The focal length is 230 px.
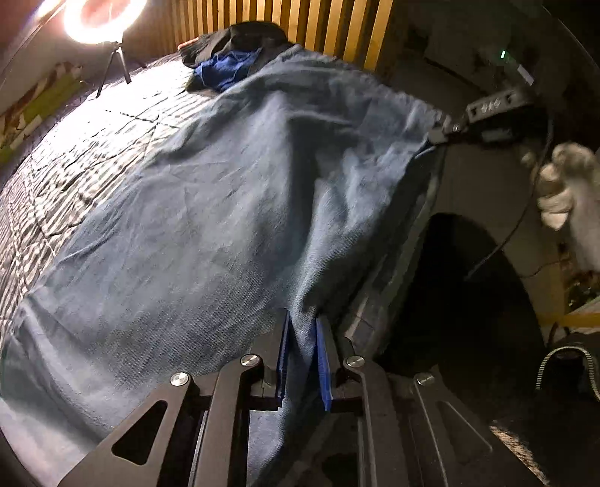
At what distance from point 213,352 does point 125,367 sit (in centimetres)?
6.5

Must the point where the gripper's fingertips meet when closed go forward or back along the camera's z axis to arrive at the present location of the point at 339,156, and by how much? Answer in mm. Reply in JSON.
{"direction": "forward", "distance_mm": 54}

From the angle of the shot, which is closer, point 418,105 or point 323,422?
point 323,422

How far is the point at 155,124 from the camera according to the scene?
235 mm

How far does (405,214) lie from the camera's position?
15.9cm

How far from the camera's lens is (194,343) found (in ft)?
0.364

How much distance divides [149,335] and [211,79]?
378 millimetres

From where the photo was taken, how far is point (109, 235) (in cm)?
13.9

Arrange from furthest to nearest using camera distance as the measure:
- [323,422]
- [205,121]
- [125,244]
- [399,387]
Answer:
[205,121] → [125,244] → [323,422] → [399,387]

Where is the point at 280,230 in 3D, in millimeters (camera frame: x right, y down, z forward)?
(-13, -15, 141)

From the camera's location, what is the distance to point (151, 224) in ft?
0.479

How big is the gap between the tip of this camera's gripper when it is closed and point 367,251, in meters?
0.054

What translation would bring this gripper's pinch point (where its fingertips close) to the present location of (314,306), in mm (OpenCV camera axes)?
(7, -8, -17)

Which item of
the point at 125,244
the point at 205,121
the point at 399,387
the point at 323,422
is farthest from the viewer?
the point at 205,121

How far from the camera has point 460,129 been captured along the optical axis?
0.158m

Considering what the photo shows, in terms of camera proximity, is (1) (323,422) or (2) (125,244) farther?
(2) (125,244)

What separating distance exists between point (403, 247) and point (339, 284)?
0.058 m

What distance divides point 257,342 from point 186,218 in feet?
0.353

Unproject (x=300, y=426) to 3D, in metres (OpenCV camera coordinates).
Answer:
(0.000, 0.086, 0.091)

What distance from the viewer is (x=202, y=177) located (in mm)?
169

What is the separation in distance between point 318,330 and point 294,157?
0.130 metres

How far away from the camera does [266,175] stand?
0.163m

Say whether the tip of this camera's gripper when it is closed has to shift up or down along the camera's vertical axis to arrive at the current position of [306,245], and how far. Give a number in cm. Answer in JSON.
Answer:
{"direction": "up", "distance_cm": 4.0}

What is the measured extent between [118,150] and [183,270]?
233 mm

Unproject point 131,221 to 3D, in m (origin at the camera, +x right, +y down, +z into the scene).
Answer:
(-0.135, -0.026, 0.146)

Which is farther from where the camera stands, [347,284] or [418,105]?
[418,105]

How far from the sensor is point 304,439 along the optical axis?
0.295 ft
